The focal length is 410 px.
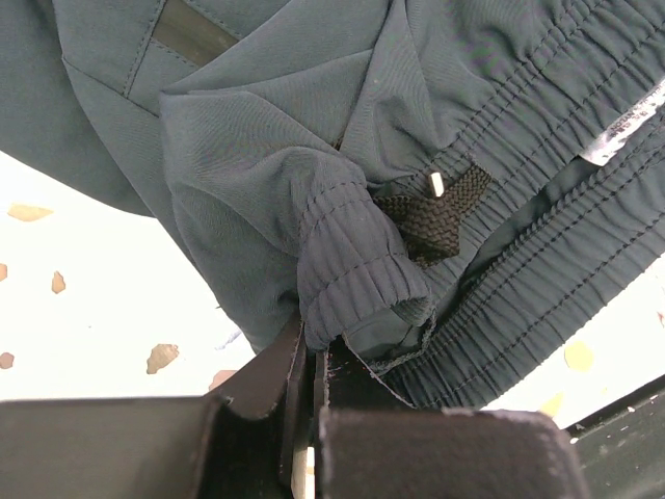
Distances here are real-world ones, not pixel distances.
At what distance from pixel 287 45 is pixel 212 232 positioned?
6.8 cm

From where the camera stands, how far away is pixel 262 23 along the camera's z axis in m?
0.135

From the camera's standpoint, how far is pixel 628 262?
15.0 cm

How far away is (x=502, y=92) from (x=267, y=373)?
0.418 feet

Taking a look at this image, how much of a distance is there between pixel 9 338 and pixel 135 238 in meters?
0.072

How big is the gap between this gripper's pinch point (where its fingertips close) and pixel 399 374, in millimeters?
53

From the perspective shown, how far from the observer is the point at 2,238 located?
0.544 feet

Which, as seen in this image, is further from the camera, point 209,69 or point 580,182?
point 580,182

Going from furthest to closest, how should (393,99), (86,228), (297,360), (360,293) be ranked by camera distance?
1. (86,228)
2. (393,99)
3. (360,293)
4. (297,360)

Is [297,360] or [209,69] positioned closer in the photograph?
[297,360]

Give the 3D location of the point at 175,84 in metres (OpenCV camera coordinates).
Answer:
(-0.056, -0.057, 0.137)

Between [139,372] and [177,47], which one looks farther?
[139,372]

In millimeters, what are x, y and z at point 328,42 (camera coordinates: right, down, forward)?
(-4, -72, 137)

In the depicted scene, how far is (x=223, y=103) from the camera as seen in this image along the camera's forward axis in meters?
0.133

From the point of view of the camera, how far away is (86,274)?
0.172m

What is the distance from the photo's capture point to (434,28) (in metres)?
0.141

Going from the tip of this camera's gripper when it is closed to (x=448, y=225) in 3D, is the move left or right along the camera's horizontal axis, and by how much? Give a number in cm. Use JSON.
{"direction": "right", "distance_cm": 4.8}

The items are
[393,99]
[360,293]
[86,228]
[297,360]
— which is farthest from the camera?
[86,228]

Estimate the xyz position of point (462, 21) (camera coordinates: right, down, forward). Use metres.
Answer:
(0.043, -0.081, 0.141)

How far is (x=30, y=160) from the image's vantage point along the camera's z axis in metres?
0.145

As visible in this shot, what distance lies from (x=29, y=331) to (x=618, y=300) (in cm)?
27.5

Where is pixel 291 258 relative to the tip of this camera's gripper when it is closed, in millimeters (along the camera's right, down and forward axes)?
(-9, -22, -2)

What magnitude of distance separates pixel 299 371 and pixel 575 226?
4.98 inches

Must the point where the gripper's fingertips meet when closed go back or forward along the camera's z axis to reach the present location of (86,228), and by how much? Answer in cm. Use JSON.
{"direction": "forward", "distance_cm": 2.0}

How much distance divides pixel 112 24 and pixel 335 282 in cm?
11.0

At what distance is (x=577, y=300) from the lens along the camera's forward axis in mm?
155

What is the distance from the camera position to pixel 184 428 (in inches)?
1.28
